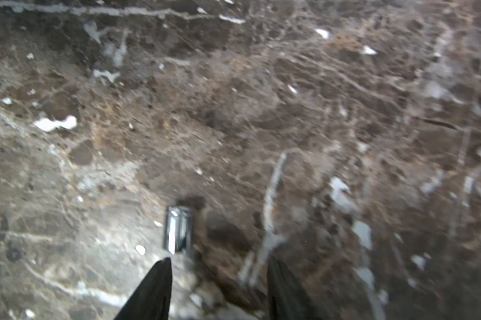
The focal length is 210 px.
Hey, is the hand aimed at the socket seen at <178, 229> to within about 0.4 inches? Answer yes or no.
no

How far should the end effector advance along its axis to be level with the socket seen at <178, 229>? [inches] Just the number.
0.6

